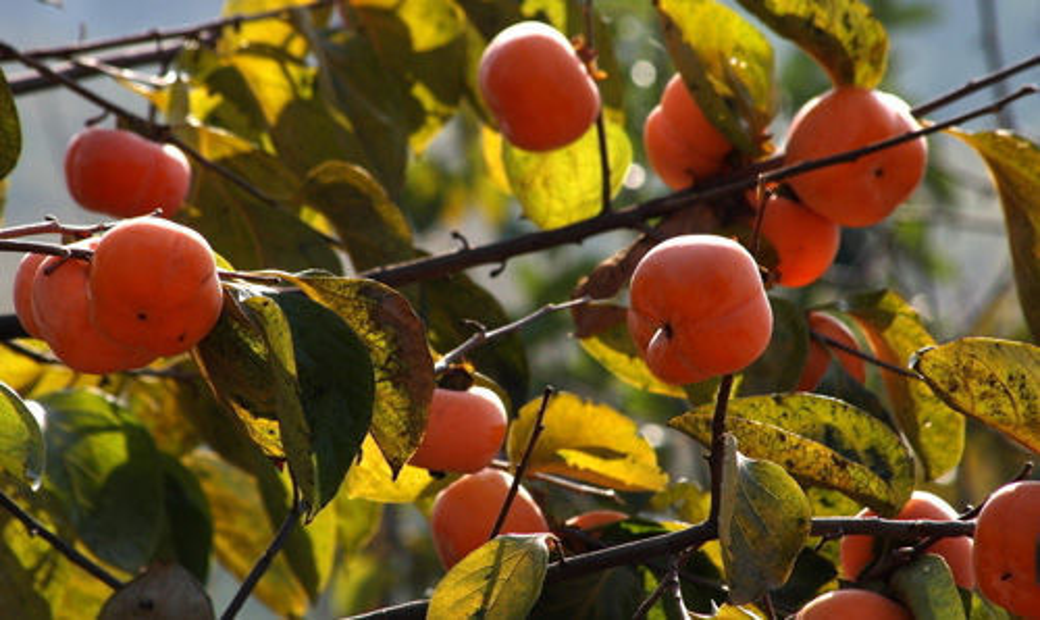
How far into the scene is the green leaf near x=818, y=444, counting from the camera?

41.0 in

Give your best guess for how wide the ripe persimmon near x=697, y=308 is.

2.3 in

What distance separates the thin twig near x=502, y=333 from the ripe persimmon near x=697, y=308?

7.6 in

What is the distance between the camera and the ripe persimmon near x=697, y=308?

38.2 in

